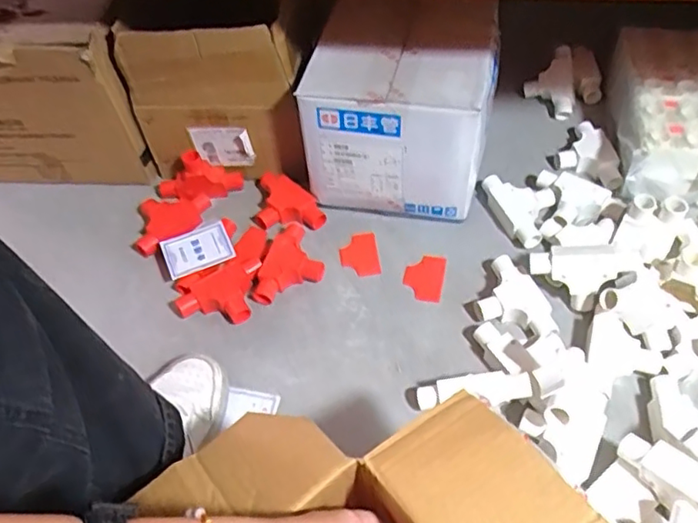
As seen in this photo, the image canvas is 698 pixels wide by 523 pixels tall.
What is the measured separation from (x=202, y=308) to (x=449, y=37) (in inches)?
16.97

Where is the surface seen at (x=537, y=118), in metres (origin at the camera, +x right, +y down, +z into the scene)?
(0.271, -0.205, 0.856)

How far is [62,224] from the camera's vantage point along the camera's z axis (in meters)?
0.79

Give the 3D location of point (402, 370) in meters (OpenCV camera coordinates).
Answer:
(0.058, 0.116, 0.636)

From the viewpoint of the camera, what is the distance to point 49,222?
0.79 metres

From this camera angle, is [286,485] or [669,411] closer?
[286,485]

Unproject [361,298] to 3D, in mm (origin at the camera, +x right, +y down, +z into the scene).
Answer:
(14, 44, 698)

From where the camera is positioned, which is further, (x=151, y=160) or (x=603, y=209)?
(x=151, y=160)

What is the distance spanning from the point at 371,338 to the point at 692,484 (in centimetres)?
32.5

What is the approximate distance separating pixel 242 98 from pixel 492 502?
53.5cm

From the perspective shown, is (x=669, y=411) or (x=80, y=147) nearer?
(x=669, y=411)

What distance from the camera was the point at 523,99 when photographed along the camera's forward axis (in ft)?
2.82

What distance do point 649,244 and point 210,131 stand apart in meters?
0.54

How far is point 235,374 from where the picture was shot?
2.168ft

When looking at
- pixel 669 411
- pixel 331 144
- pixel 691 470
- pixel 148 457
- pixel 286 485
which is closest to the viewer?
pixel 286 485

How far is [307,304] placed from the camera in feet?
2.32

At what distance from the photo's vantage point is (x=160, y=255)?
2.424ft

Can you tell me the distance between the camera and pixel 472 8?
693mm

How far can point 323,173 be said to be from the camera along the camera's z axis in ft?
2.35

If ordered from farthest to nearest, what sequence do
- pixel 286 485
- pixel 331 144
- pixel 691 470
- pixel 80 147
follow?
pixel 80 147 > pixel 331 144 > pixel 691 470 > pixel 286 485

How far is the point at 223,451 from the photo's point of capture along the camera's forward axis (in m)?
0.44

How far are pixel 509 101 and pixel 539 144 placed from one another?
0.261ft

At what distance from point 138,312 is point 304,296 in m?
0.20
